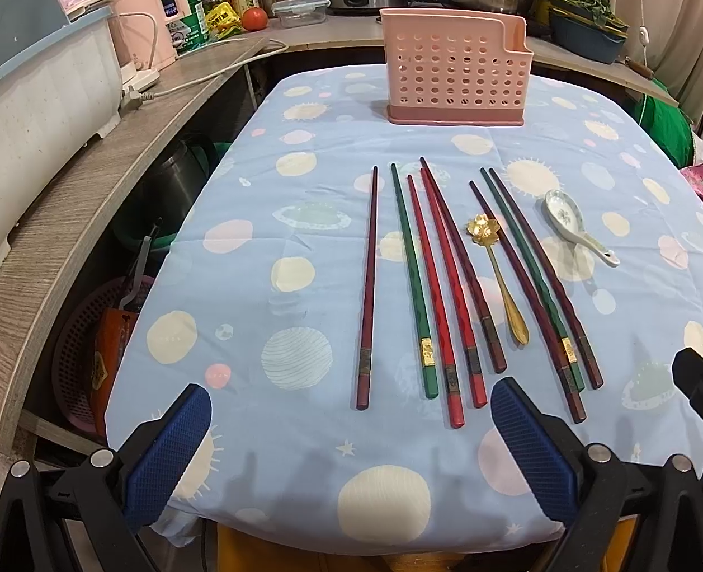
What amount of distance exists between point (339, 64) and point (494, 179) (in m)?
0.514

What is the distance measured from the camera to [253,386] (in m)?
0.216

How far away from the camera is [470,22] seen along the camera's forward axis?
0.279m

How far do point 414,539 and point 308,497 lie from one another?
0.066 metres

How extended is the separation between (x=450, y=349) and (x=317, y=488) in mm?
120

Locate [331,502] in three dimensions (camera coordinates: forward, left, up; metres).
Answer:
(0.169, 0.011, -0.124)

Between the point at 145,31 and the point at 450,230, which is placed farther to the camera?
the point at 145,31

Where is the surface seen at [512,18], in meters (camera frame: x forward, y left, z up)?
(0.309, -0.210, 0.346)

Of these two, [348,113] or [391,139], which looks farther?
[348,113]

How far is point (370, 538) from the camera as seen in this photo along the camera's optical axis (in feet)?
0.517

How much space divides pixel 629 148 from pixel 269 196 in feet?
1.674

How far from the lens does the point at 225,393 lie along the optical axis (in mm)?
213

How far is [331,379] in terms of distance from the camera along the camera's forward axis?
0.215 m

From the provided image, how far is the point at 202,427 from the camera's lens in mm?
99

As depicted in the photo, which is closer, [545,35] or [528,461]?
[528,461]

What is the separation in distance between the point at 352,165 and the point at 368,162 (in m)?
0.018

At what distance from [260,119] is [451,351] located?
0.417 meters

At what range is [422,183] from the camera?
0.324m

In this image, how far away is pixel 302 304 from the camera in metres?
0.251

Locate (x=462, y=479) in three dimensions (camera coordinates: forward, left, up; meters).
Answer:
(0.170, -0.064, -0.112)

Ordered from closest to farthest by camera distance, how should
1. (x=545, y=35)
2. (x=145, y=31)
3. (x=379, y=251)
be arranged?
(x=379, y=251)
(x=145, y=31)
(x=545, y=35)

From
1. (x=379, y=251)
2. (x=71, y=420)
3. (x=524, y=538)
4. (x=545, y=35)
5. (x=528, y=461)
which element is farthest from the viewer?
(x=545, y=35)

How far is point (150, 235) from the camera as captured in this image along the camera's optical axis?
52.0cm
